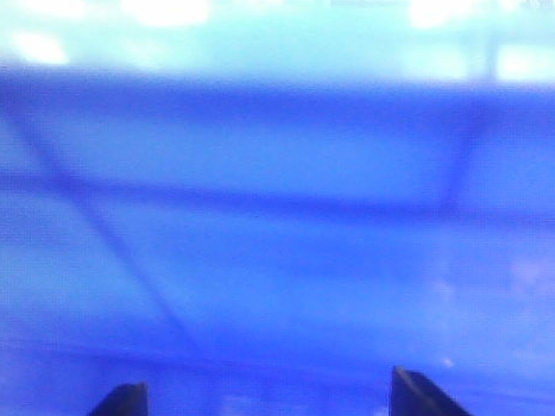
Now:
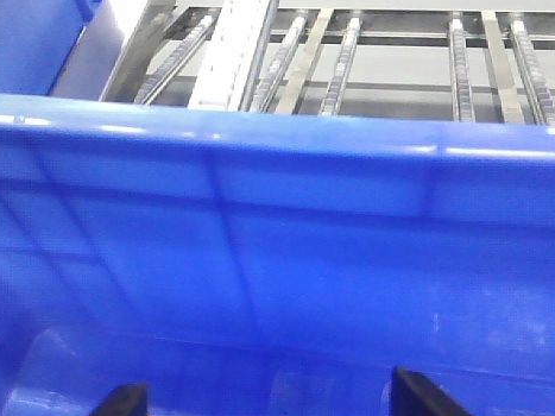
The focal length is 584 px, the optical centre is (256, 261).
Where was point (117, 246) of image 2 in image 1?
out of view
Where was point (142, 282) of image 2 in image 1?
[5, 290]
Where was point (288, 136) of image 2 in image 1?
[167, 46]
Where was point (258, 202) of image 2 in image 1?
[138, 180]
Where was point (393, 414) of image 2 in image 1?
on the gripper
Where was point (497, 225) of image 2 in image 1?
out of view
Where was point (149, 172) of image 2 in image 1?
out of view
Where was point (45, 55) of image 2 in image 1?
out of view
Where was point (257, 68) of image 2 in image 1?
out of view
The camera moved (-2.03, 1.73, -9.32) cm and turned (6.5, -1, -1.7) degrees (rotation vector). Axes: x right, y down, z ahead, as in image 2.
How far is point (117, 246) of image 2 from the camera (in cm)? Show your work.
Same point in image 1: out of view, so can't triangulate
Depth by eye: about 24.8 cm
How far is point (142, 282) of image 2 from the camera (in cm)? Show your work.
Same point in image 1: (5, 290)
Lens distortion: small
Without the rotation = (5, 290) rotated by (-6.5, 1, 1.7) degrees = (12, 349)
Shift in x = 12 - 142 = -130 px
Pixels from centre = 12 - 256 = -244 px
Depth = (focal length * move right - pixels from centre * move ahead) / shift = (584 * (-2.03) - (-244) * (-9.32)) / (-130) = (-1185.52 - 2274.08) / (-130) = -3459.6 / (-130) = 26.6 cm
